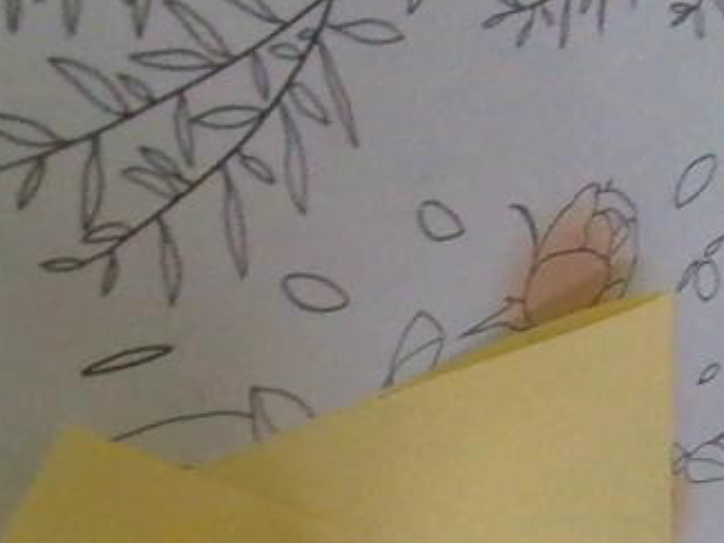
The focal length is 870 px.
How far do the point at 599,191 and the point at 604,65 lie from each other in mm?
14

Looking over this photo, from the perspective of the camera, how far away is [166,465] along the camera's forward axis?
0.077m

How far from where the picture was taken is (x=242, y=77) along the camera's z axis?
0.075 metres

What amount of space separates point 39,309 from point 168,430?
0.016m

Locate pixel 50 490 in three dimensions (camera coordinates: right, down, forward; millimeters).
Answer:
(-27, 19, 71)

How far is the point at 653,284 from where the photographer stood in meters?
0.110

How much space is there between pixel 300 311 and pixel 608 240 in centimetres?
4.2

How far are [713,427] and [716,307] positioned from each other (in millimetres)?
18

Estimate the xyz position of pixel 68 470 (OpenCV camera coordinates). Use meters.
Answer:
(-0.025, 0.017, 0.072)

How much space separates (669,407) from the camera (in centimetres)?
11.5

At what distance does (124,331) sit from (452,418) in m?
0.039

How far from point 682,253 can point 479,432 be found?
0.122 ft

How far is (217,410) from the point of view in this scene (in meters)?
0.079

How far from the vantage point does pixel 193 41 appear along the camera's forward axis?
0.072 meters

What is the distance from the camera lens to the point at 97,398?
73mm

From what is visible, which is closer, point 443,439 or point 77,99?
point 77,99

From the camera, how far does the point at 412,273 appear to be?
8.9cm

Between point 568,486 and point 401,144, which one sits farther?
point 568,486

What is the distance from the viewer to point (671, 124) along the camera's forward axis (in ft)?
0.349

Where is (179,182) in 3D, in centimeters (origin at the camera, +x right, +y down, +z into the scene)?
(-1.5, -0.7, 7.4)

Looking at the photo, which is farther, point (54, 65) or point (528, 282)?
point (528, 282)
